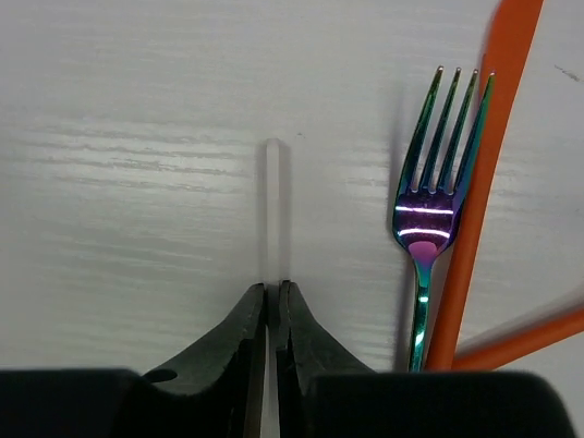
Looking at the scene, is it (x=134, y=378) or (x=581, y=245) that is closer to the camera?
(x=134, y=378)

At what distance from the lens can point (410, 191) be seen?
0.468 feet

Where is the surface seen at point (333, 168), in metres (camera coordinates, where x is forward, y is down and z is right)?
(0.148, -0.017, 0.014)

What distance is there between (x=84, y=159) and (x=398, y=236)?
0.109 meters

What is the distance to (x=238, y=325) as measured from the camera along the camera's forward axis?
101 mm

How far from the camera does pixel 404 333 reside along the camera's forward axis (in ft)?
0.503

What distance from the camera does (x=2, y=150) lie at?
0.144 metres

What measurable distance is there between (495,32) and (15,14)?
0.158 metres

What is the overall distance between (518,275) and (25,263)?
174 millimetres

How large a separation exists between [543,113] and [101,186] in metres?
0.153

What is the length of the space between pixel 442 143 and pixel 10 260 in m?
0.154

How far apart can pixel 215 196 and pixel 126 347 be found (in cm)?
6.2

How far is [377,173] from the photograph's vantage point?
149 millimetres

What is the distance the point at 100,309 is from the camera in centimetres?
14.9

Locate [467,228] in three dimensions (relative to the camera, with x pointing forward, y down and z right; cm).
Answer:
(14.5, 0.3, 5.9)

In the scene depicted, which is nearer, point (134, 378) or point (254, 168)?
point (134, 378)

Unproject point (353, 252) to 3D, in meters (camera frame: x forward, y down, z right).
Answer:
(0.151, 0.012, 0.021)

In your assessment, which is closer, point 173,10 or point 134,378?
point 134,378

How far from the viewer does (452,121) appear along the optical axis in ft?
0.485

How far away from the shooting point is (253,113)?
146mm

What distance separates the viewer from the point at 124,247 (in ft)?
0.486
